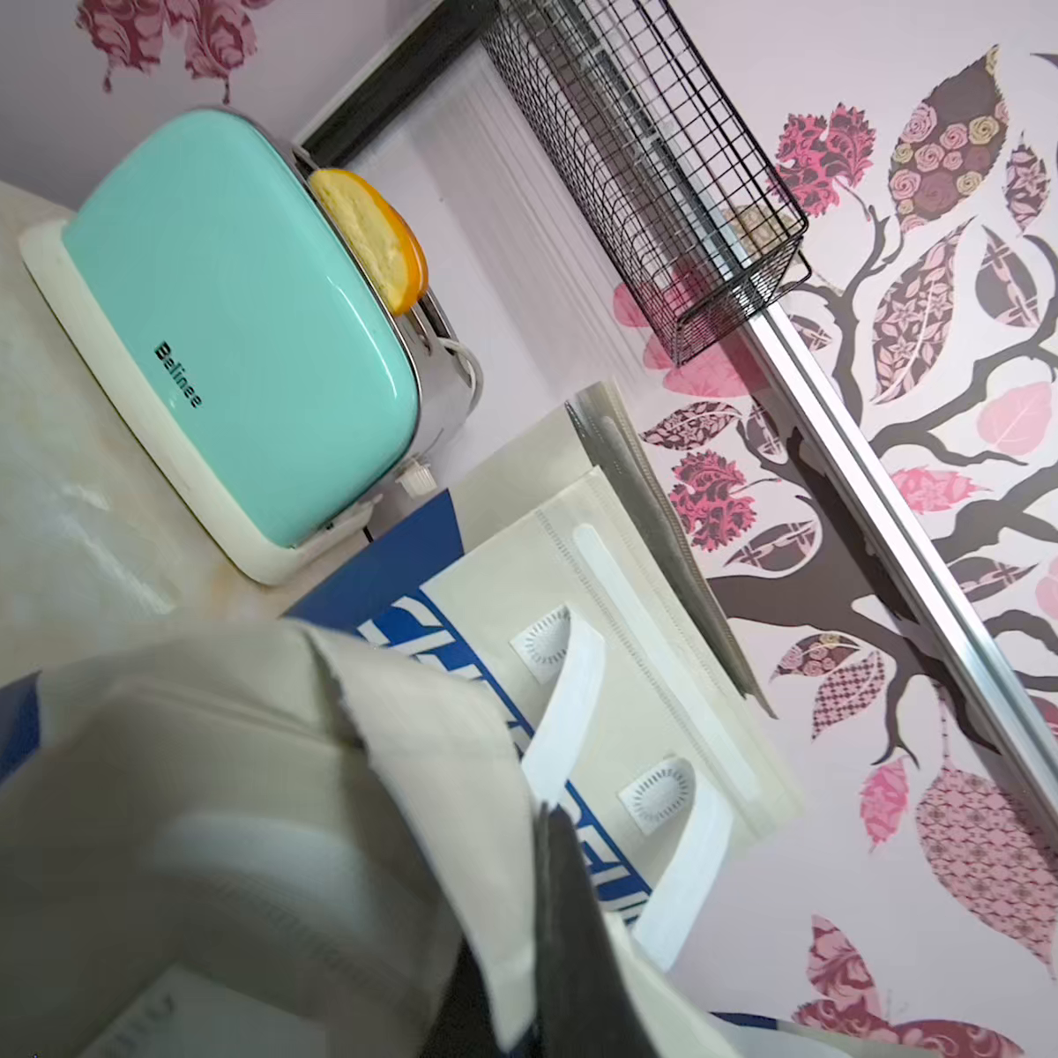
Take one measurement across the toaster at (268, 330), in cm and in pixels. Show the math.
Actual span ~ 18.5 cm
Edges: (135, 433), (356, 263)
Span in the image = sqrt((356 - 135)**2 + (433 - 263)**2) = 279 px
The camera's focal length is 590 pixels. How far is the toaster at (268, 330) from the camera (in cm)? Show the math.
Depth = focal length * actual span / span in the image = 590 * 18.5 / 279 = 39.1 cm
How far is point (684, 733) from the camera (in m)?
0.270
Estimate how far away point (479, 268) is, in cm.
60.7
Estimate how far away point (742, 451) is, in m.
0.543
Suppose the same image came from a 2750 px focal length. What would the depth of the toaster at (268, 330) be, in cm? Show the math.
Depth = focal length * actual span / span in the image = 2750 * 18.5 / 279 = 182.3 cm
